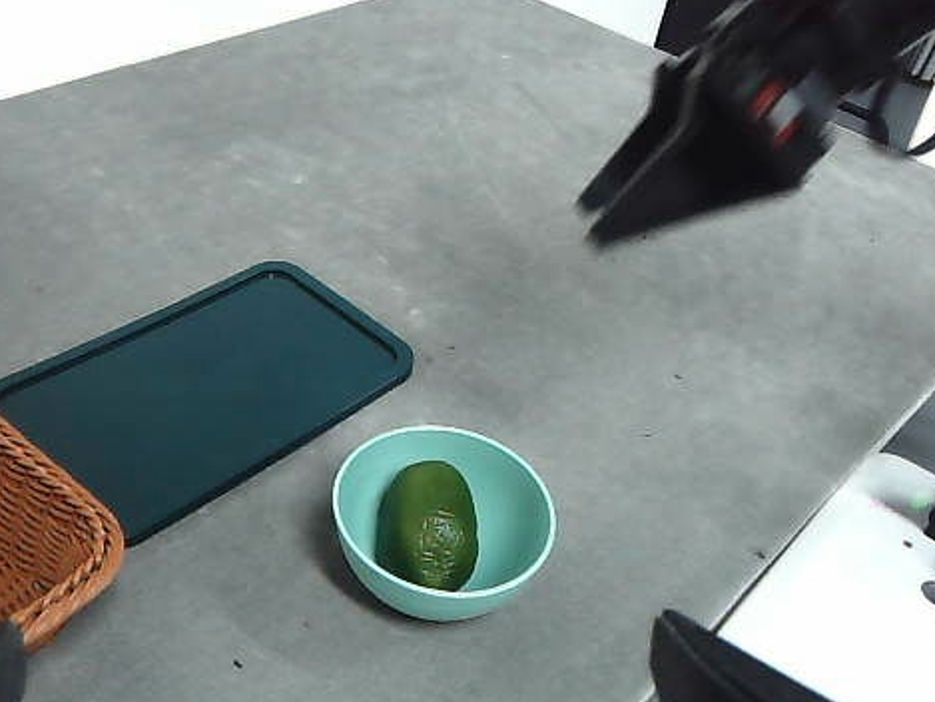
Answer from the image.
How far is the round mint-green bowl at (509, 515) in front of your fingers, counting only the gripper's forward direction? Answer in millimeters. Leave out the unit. 360
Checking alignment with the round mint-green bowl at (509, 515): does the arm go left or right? right
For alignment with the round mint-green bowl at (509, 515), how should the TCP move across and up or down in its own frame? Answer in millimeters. 94 to the right, 159 down
